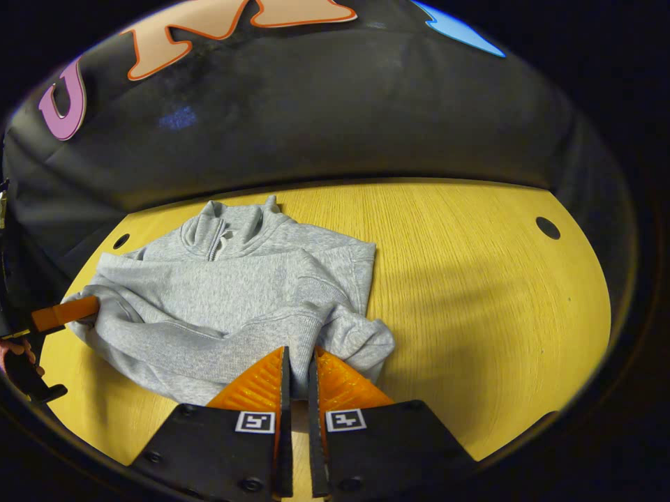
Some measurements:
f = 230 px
Which is nearest the camera out of pixel x=190, y=133 and pixel x=233, y=367?

pixel x=233, y=367

What's the range from the camera to pixel x=338, y=263? In millimetres, please.

222 mm

What is the depth value of pixel x=427, y=191? In millimetres, please.

329 mm

distance from camera to pixel x=181, y=261? In millimetres, please.

248 mm

What's the distance from my viewpoint to pixel x=250, y=210? In millimetres, please.

302 mm

How far off is pixel x=465, y=319 from whoever took this picture? In millimetres, please.

176 mm

What is the direct line distance between pixel x=250, y=210 and pixel x=233, y=367? In millimetres, please.

244 mm

